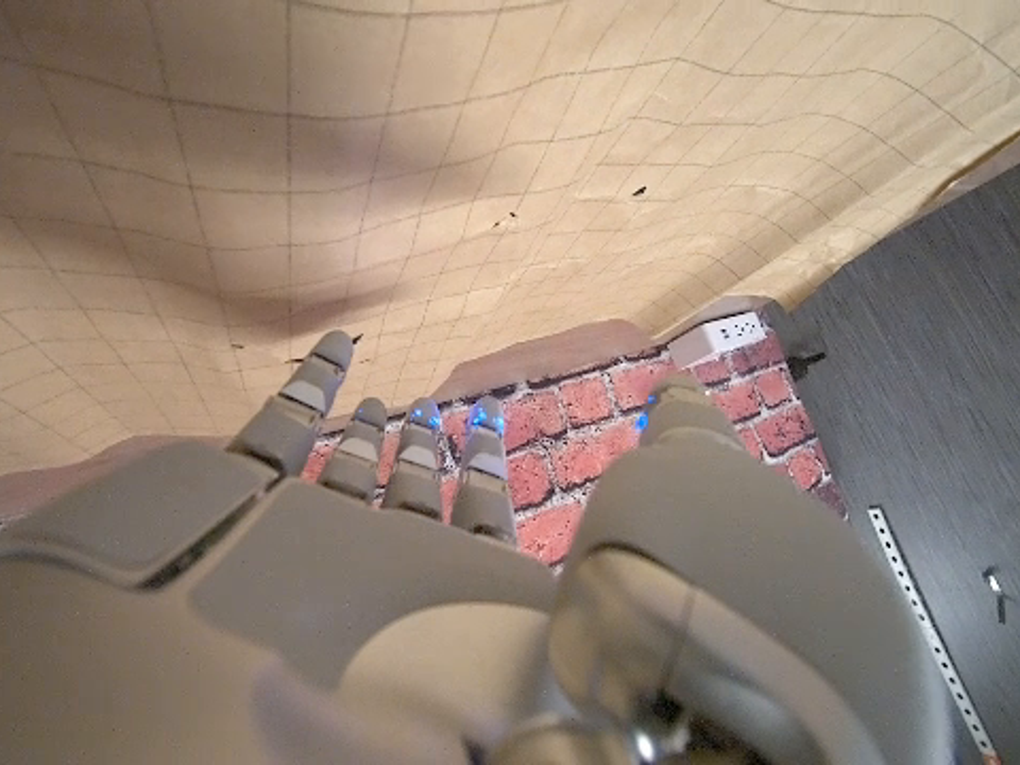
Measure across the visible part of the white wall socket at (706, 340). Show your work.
Physical size ≈ 16.0 cm
Edge pixels: (670, 352), (761, 322)
Size in the image = sqrt((761 - 670)^2 + (352 - 322)^2) = 96 px
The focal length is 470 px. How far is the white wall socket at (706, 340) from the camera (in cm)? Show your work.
Depth = focal length * physical size / size in the image = 470 * 16.0 / 96 = 78.3 cm
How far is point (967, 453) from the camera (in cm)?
140.0
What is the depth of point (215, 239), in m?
0.150
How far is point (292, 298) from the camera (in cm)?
19.2
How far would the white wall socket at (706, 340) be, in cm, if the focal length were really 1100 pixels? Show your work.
Depth = focal length * physical size / size in the image = 1100 * 16.0 / 96 = 183.3 cm
